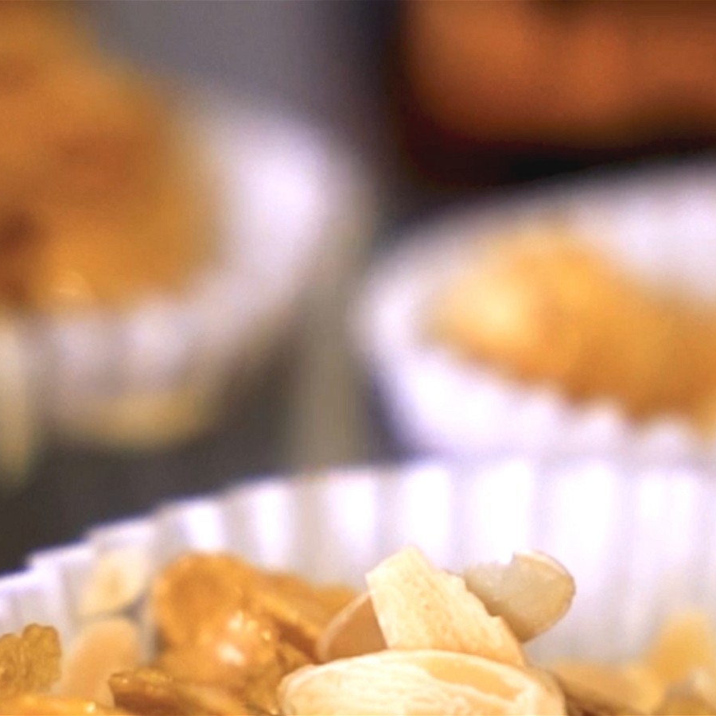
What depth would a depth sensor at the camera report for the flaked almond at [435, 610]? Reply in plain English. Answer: In camera coordinates, the flaked almond at [435, 610] has a depth of 5.6 inches.
